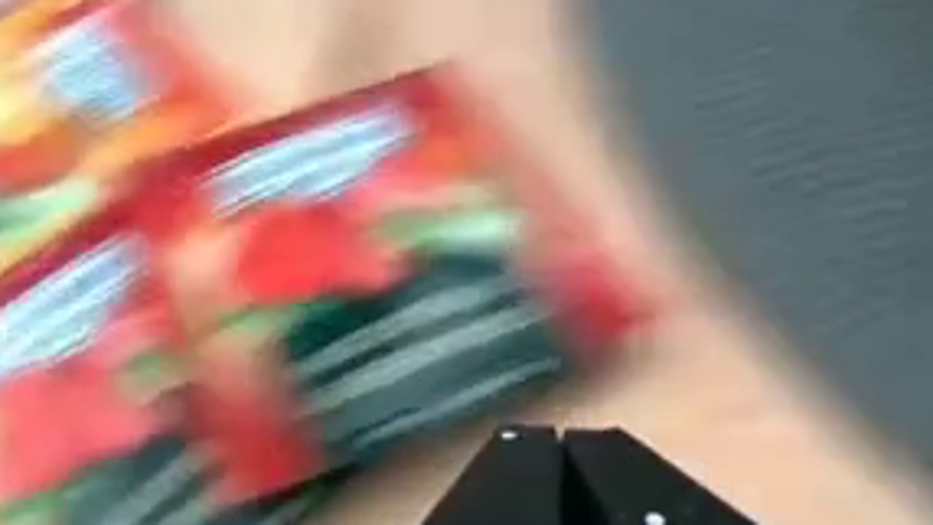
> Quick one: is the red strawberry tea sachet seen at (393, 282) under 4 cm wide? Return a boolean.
false
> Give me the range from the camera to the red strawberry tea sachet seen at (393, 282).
The camera is 0.168 m from the red strawberry tea sachet seen at (393, 282).
